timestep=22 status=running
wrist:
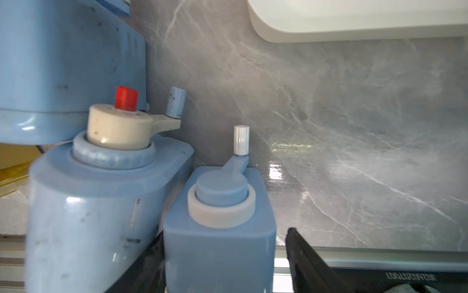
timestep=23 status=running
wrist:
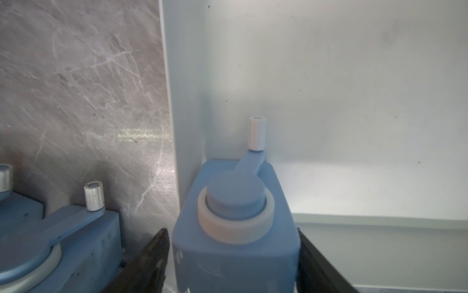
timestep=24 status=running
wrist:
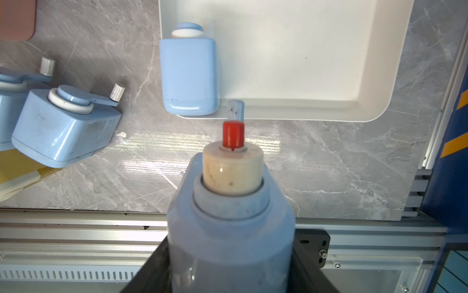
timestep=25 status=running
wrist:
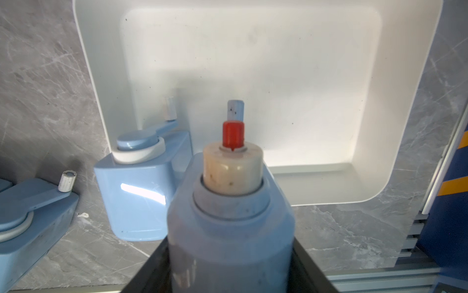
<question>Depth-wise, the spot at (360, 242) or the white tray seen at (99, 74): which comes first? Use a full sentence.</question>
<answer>Out of the spot at (360, 242) and the white tray seen at (99, 74), closest to the camera is the white tray seen at (99, 74).</answer>
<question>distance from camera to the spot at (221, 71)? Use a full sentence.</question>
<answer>The spot at (221, 71) sits 0.166 m from the camera.</answer>
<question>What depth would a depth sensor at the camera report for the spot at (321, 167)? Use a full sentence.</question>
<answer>The spot at (321, 167) appears at a camera distance of 0.214 m.</answer>
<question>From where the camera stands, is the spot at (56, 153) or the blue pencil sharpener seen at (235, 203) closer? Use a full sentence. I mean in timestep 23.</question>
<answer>The nearer to the camera, of the spot at (56, 153) and the blue pencil sharpener seen at (235, 203), is the blue pencil sharpener seen at (235, 203).</answer>
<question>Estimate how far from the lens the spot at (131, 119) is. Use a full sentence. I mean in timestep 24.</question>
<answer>The camera's distance to the spot at (131, 119) comes out to 0.237 m.</answer>
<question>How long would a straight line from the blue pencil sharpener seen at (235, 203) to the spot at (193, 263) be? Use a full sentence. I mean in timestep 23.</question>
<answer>The distance from the blue pencil sharpener seen at (235, 203) to the spot at (193, 263) is 0.027 m.</answer>
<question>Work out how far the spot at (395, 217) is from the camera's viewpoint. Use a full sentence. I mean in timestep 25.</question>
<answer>The camera depth at the spot at (395, 217) is 0.256 m.</answer>
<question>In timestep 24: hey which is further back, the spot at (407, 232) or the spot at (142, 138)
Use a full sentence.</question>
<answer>From the camera's viewpoint, the farther of the spot at (407, 232) and the spot at (142, 138) is the spot at (407, 232).</answer>
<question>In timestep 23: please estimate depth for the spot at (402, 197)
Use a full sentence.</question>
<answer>Relative to the camera, the spot at (402, 197) sits at a depth of 0.144 m.</answer>
